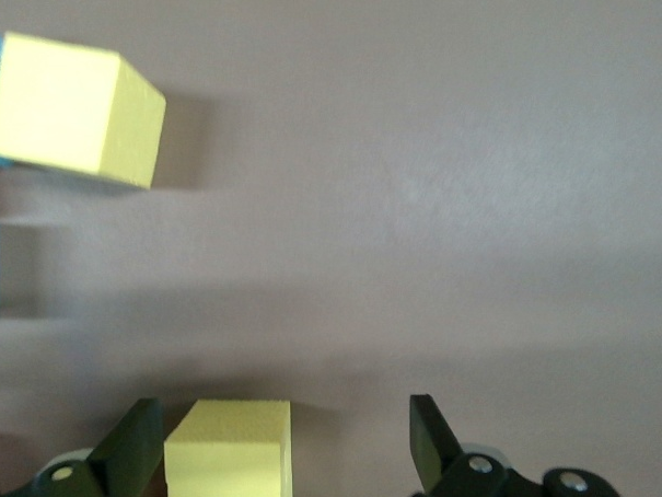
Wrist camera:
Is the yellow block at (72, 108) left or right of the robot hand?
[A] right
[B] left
[B] left
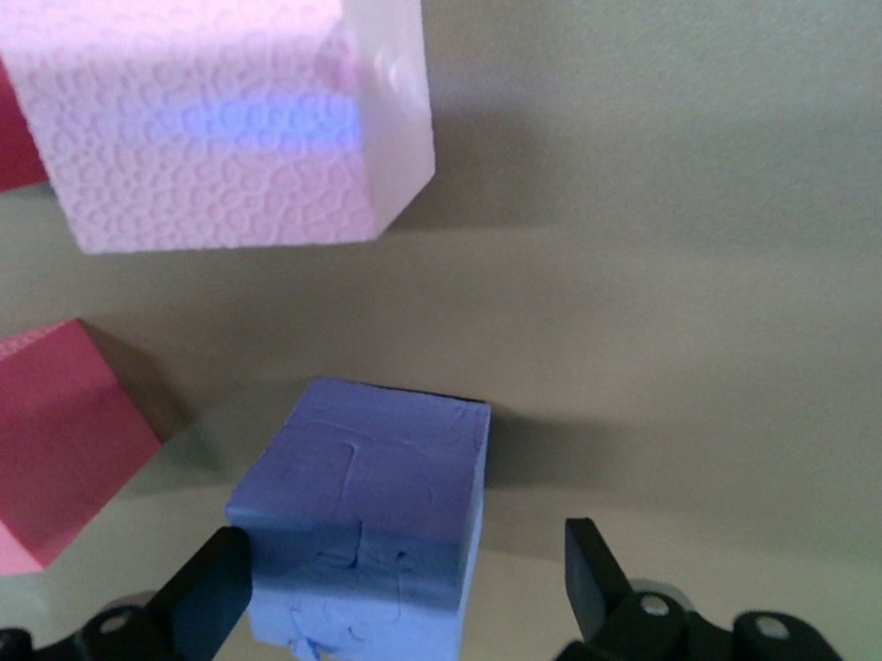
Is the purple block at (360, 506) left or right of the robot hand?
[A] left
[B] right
[A] left
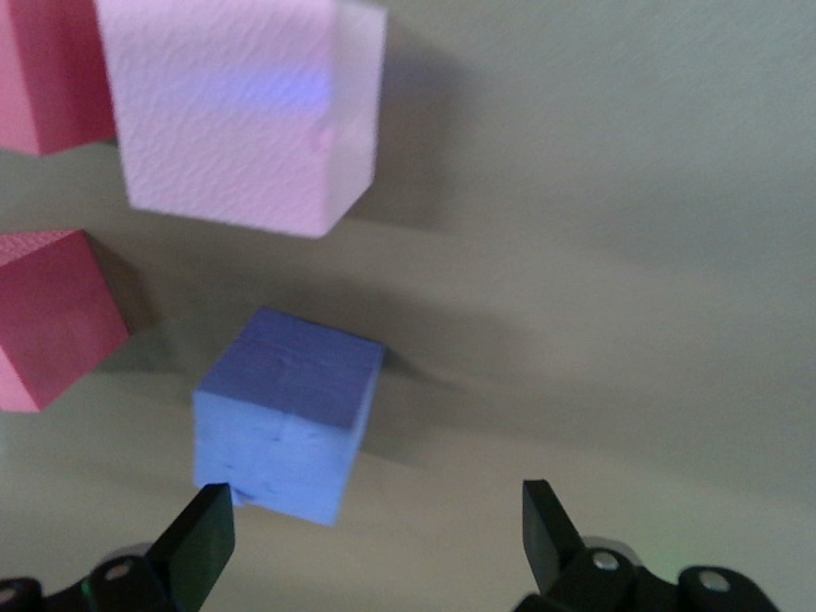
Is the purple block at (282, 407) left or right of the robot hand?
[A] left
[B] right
[A] left
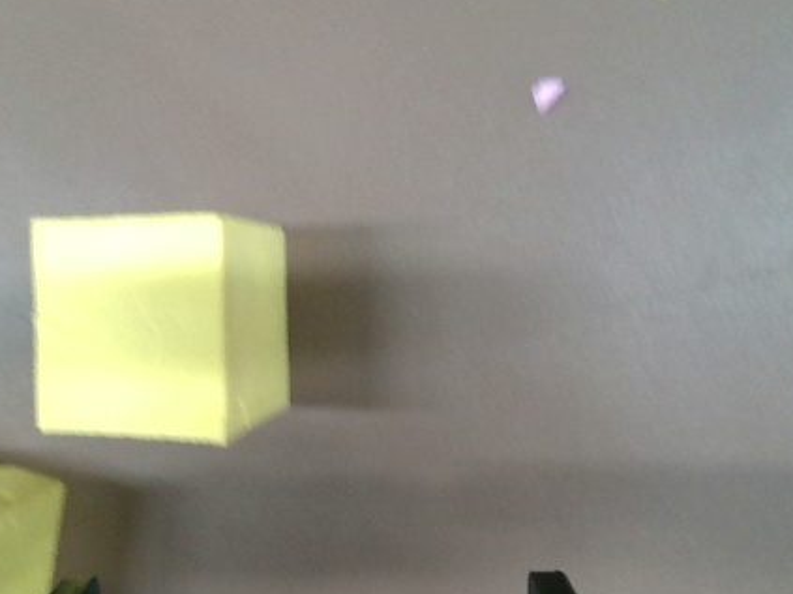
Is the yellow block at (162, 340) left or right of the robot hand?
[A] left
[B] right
[A] left
